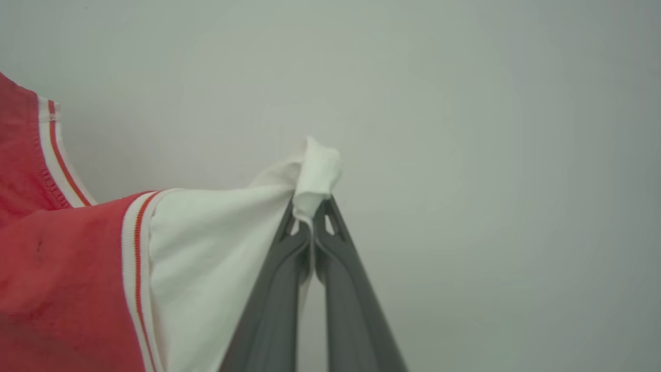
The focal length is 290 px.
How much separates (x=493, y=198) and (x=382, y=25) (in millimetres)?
198

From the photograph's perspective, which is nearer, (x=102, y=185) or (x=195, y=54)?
(x=195, y=54)

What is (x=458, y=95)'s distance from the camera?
27.7 centimetres

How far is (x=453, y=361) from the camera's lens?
343 mm

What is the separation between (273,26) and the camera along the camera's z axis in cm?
27.5

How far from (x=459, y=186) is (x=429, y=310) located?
0.145 m

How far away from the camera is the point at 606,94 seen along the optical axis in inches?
10.55

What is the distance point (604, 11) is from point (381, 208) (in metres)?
0.266

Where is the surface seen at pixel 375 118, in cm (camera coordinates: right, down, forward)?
(4.4, -6.8, 28.9)

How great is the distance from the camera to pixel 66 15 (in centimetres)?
29.6

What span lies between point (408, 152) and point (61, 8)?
1.388 feet

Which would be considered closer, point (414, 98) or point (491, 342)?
point (414, 98)

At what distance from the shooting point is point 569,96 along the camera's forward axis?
271 mm

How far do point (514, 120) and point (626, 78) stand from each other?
0.339 ft

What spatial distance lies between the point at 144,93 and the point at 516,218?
418 mm

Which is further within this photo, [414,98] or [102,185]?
[102,185]

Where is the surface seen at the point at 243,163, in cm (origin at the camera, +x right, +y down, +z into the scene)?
(-9.6, -2.6, 31.4)

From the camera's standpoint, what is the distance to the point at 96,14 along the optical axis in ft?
0.960

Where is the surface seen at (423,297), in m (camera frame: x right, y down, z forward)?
(0.102, 0.123, 0.328)

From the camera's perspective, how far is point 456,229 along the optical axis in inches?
12.10

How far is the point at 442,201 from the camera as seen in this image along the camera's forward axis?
0.302 metres
